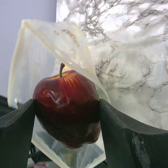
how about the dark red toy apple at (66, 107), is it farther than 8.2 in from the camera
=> No.
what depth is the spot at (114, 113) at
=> Approximately 10.2 cm.
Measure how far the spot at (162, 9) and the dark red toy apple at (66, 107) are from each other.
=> Close to 21.6 cm.
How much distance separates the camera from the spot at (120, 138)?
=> I'd estimate 8.0 cm.
